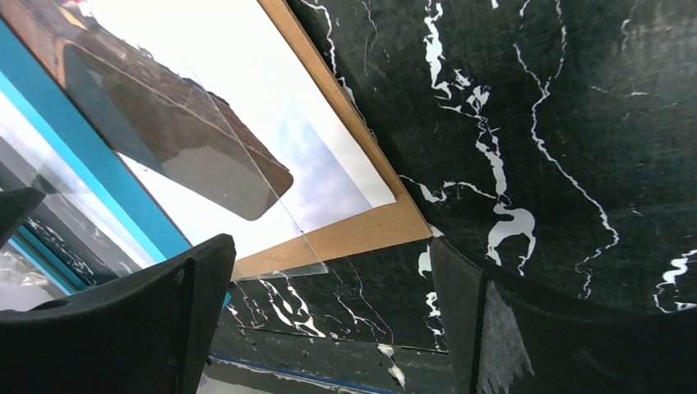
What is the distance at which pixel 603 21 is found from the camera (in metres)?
0.10

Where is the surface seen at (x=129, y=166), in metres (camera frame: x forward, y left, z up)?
(0.244, 0.152, 0.024)

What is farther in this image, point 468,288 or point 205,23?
point 205,23

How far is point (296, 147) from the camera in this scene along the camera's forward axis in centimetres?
17.1

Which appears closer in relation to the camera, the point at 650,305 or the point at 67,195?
the point at 650,305

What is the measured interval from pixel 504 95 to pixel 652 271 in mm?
94

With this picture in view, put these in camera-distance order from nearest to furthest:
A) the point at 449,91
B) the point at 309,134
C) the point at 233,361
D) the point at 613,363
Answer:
the point at 613,363 → the point at 449,91 → the point at 309,134 → the point at 233,361

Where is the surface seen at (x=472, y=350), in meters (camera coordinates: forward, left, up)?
(0.102, -0.035, -0.043)

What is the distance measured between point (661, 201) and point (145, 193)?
11.24 inches

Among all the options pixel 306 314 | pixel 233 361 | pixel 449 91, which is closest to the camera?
pixel 449 91

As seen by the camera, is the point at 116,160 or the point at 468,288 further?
the point at 116,160

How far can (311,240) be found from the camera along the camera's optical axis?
8.26 inches

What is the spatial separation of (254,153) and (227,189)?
41 millimetres

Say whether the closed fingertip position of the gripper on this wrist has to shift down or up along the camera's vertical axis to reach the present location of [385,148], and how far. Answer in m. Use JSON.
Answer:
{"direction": "up", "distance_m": 0.041}

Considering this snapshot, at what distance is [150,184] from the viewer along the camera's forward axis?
24.7 centimetres

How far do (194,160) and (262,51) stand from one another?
9.3 cm

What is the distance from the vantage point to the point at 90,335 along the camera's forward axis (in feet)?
0.21

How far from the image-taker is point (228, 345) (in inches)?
15.57

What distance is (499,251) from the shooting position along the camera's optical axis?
16.6cm

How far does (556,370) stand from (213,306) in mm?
107

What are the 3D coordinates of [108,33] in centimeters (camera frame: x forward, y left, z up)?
(17.8, 12.2, 8.5)

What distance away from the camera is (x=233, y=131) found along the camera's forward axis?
0.18 metres

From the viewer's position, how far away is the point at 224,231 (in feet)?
0.80

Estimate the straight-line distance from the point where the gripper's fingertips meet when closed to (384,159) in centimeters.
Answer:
4.3

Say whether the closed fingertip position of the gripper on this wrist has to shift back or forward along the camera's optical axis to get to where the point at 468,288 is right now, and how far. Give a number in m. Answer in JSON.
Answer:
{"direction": "back", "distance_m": 0.045}

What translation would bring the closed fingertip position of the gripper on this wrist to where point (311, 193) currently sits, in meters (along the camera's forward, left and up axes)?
(0.036, 0.011, 0.021)
